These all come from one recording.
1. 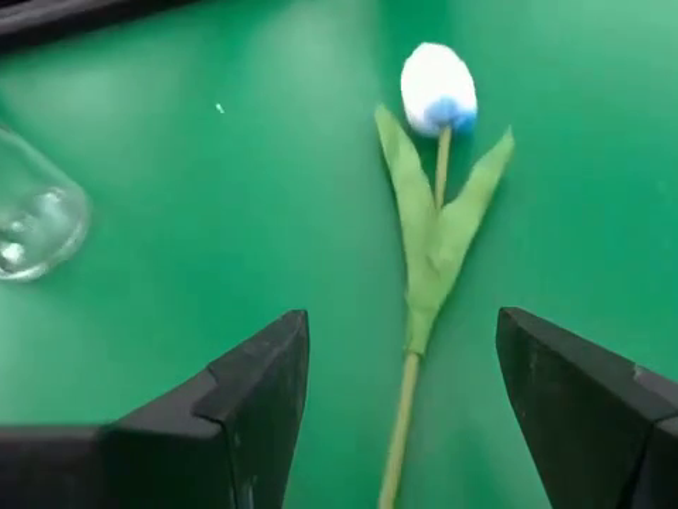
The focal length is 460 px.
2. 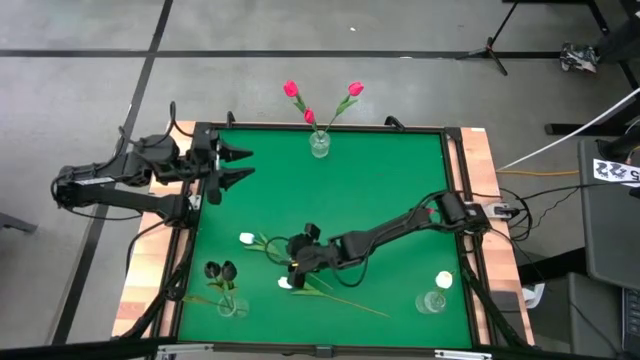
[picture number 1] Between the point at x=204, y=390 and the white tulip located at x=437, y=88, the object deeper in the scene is the white tulip located at x=437, y=88.
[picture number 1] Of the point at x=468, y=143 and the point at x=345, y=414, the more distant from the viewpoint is the point at x=468, y=143.
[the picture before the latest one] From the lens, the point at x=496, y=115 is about 9.7 inches away.
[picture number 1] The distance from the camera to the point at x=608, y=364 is 2.9 inches.
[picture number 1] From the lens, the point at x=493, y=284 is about 7.7 inches away.
